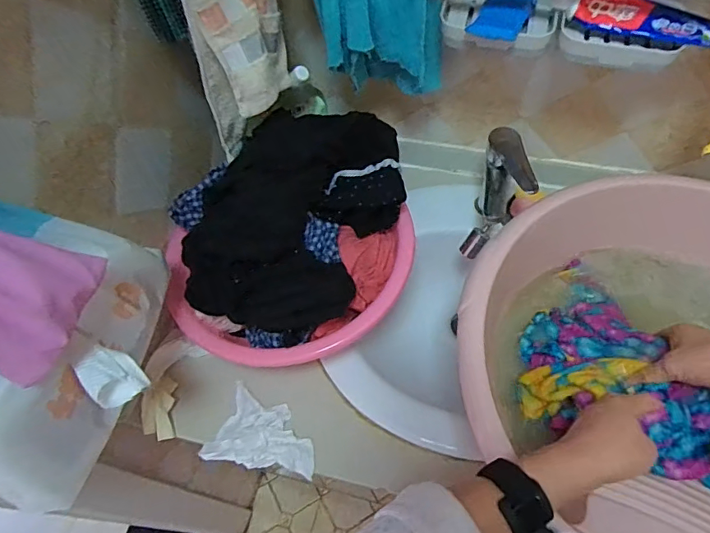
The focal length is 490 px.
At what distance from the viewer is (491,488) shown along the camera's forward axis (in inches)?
13.36

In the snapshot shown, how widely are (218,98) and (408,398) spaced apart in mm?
461

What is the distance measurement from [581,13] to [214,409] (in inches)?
26.41

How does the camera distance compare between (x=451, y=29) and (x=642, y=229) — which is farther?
(x=642, y=229)

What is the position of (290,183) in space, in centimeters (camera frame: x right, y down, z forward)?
(-7.9, -10.5, 61.4)

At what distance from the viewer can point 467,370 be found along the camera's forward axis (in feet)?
1.56

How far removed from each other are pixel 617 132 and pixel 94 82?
0.71 metres

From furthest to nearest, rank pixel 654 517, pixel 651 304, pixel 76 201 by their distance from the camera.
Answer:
1. pixel 651 304
2. pixel 76 201
3. pixel 654 517

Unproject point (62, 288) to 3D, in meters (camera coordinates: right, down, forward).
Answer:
(-0.215, 0.016, 0.368)

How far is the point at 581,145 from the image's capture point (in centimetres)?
76.6

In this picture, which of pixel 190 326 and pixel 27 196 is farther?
pixel 190 326

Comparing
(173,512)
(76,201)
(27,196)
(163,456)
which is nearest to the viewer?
(27,196)

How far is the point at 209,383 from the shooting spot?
69.9 centimetres

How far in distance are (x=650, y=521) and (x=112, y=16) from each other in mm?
735

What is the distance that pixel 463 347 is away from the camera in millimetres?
490

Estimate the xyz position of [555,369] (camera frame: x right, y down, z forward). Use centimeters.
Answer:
(22.5, 11.5, 53.3)

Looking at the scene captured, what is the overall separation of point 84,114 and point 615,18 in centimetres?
57.9

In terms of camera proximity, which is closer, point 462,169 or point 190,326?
point 190,326

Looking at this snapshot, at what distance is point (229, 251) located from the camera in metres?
0.57

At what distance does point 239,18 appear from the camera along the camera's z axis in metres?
0.49

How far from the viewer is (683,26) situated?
507mm

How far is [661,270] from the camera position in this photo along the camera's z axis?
61.7 centimetres

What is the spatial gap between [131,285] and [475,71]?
53.0cm
